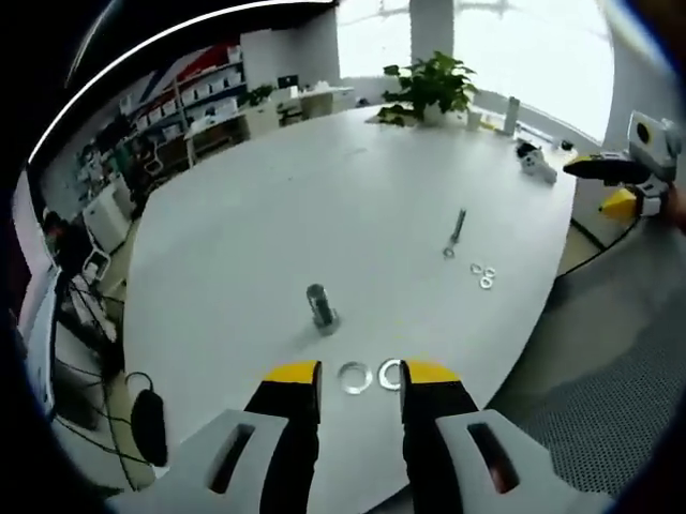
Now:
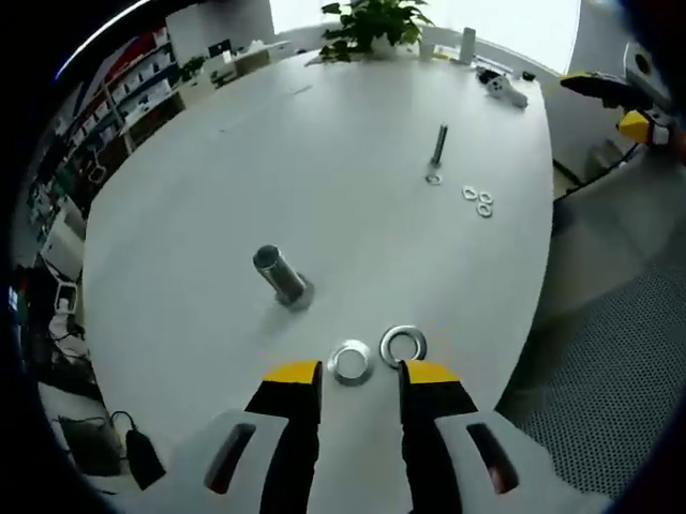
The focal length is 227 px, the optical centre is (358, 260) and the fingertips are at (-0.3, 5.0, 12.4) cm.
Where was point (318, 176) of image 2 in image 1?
[361, 236]
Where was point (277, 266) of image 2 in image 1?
[320, 299]
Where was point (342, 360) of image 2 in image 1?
[350, 375]
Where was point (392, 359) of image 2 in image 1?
[387, 382]
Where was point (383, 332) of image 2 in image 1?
[383, 361]
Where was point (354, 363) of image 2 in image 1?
[358, 380]
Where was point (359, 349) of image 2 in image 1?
[364, 370]
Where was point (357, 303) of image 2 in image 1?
[370, 338]
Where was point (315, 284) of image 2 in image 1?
[342, 317]
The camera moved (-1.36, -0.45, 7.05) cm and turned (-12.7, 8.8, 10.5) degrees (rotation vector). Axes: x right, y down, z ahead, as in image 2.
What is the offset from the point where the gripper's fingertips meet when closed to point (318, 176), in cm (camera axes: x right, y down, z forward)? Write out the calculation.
Match in image 1: (361, 236)
Lens distortion: too large to triangulate
Depth ≈ 25.9 cm
Right of the camera ≈ -4.8 cm
Down from the camera ≈ -10.3 cm
From the fingertips = (right, down, depth) − fingertips = (-4.8, -10.3, 25.9) − (-0.3, 5.0, 12.4) = (-4.5, -15.3, 13.5) cm
Between the fingers? no
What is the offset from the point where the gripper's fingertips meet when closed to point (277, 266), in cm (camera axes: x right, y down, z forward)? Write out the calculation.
Match in image 1: (320, 299)
Lens distortion: too large to triangulate
Depth ≈ 13.4 cm
Right of the camera ≈ -5.0 cm
Down from the camera ≈ 0.3 cm
From the fingertips = (right, down, depth) − fingertips = (-5.0, 0.3, 13.4) − (-0.3, 5.0, 12.4) = (-4.7, -4.7, 1.0) cm
Between the fingers? no
